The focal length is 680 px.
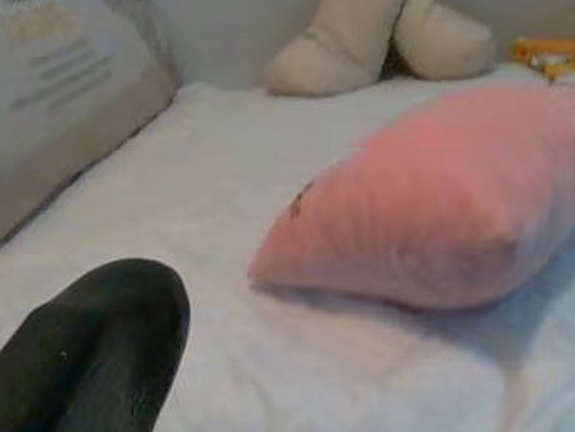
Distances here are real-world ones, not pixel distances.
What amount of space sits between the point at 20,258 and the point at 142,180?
9.92 inches

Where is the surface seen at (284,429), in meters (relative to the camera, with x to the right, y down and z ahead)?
(-0.001, 0.146, 0.466)

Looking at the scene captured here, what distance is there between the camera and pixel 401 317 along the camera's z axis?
54.9 cm

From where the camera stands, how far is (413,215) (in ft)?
1.616

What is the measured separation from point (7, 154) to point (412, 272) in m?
0.612

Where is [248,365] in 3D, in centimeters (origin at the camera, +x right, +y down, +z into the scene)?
(-2.9, 11.5, 52.6)

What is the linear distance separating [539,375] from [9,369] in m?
0.458

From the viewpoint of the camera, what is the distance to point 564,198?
53.4cm

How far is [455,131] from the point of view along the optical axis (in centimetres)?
56.0

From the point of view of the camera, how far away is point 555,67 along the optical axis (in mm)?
1313

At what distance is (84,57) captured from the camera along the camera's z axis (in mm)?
1176

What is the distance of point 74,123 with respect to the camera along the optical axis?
1.069 m

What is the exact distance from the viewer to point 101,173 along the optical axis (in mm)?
1037

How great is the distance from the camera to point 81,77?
114.5 cm

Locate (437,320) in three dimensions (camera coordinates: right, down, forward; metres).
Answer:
(0.120, 0.084, 0.539)

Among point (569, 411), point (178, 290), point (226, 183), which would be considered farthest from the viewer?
point (226, 183)

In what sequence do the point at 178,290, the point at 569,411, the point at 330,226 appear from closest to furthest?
1. the point at 178,290
2. the point at 569,411
3. the point at 330,226

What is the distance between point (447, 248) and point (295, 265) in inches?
6.12

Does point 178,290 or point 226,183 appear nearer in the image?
point 178,290

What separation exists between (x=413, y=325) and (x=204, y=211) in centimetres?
38.0

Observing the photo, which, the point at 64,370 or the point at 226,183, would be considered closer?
the point at 64,370

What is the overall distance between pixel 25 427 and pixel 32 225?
86.2 cm
